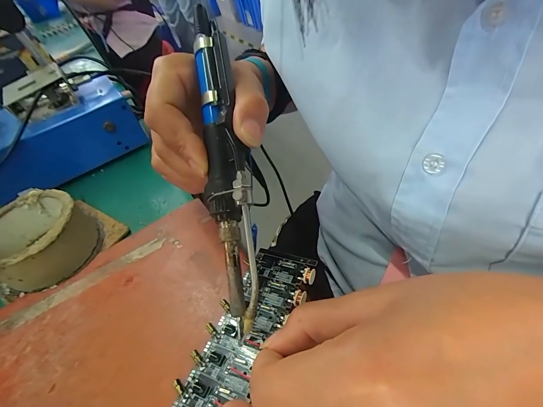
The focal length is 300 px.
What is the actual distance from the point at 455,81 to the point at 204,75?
0.489 feet

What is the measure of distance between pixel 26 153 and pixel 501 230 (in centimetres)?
43.1

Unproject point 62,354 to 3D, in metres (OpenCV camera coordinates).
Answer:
(-0.126, 0.092, 0.181)

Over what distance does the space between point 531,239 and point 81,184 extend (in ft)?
1.40

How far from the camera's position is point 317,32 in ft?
0.69

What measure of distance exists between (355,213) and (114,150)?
1.175 ft

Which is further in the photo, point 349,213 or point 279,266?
point 349,213

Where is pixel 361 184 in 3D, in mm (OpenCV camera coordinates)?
(64, -13, 211)

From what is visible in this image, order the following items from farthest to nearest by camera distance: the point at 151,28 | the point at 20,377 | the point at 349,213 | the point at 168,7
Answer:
the point at 168,7 → the point at 151,28 → the point at 349,213 → the point at 20,377

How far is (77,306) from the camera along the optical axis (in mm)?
205

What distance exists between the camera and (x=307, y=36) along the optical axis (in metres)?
0.22

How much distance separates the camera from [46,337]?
0.629 feet

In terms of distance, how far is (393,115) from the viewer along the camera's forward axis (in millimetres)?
188

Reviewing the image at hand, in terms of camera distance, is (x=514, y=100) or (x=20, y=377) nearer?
(x=514, y=100)

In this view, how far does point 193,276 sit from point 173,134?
0.09m

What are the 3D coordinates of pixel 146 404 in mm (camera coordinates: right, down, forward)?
(-64, 105, 151)

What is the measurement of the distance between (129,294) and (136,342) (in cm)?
3.8

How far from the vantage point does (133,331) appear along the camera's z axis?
185 mm

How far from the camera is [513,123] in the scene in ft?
0.47

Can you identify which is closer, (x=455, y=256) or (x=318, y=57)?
(x=455, y=256)

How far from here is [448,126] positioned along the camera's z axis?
0.559ft

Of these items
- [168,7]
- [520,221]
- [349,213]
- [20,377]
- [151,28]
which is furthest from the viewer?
[168,7]

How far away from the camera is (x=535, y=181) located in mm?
133
